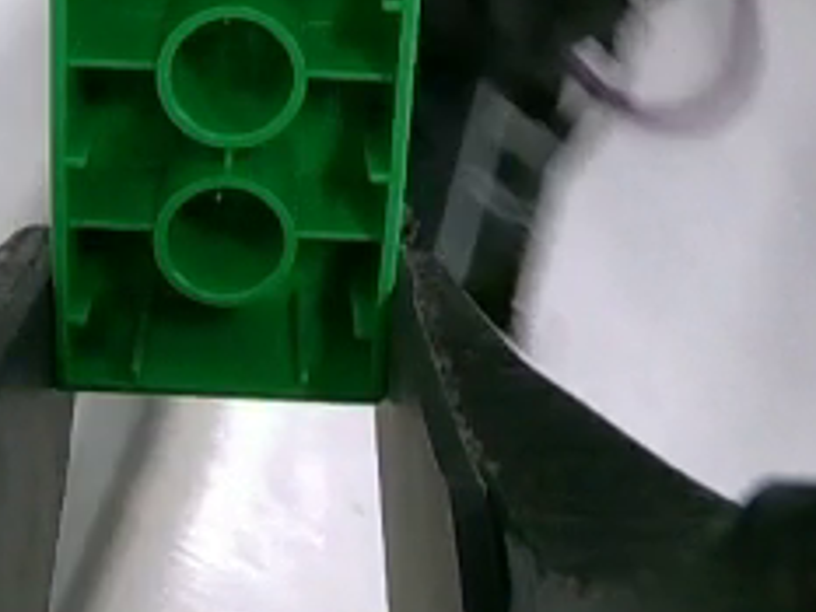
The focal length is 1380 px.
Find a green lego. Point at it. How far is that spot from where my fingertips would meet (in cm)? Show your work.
Where the fingertips would meet: at (223, 271), depth ≈ 14.9 cm
Green lego: at (236, 43), depth ≈ 13.1 cm
Forward = object depth - fingertip depth = 13.1 - 14.9 = -1.8 cm
Right of the fingertips ≈ 0.2 cm
Down from the fingertips ≈ -2.4 cm
Total distance = √(forward² + right² + down²) = √((-1.8)² + 0.2² + (-2.4)²) = 3.0 cm
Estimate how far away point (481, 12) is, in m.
0.484
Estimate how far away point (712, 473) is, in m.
0.558
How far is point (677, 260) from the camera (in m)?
0.593
